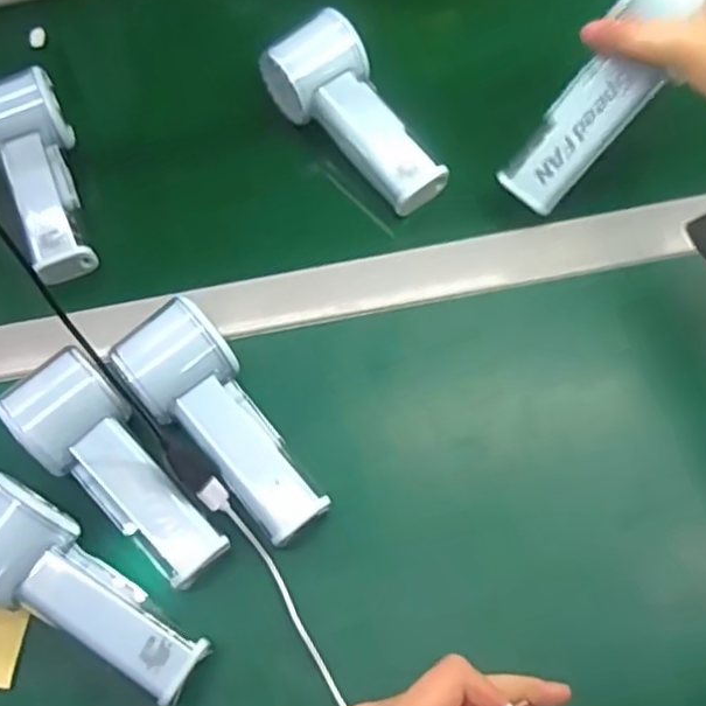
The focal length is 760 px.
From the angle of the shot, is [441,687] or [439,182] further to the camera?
[439,182]

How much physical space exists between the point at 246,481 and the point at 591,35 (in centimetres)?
31.9

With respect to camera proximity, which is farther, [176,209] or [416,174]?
[176,209]

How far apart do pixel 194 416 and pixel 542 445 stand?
0.207m

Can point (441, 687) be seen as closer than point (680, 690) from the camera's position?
Yes

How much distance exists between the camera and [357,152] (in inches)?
20.63

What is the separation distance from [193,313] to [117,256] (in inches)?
16.80

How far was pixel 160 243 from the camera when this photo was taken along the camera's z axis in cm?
84.2

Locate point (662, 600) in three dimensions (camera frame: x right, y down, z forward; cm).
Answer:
(16.9, 13.7, 42.7)

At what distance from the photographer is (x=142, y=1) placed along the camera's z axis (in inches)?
29.49

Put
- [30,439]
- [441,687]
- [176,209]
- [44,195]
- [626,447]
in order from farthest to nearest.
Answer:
[176,209]
[44,195]
[626,447]
[30,439]
[441,687]

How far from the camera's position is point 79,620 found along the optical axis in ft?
1.251

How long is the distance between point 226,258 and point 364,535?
1.719 ft

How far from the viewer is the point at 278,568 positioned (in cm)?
41.7

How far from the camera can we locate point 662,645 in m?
0.418

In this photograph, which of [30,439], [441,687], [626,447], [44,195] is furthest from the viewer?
[44,195]

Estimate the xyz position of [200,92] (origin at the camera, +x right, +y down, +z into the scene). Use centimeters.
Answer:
(-16.5, -27.7, 81.7)

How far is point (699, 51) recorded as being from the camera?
0.413 metres

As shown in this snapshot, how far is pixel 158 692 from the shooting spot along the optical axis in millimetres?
374

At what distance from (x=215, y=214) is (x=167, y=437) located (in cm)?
49.5

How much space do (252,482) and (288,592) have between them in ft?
0.212

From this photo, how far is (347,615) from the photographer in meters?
0.417

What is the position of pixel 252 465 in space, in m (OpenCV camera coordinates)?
(-0.056, 0.063, 0.418)
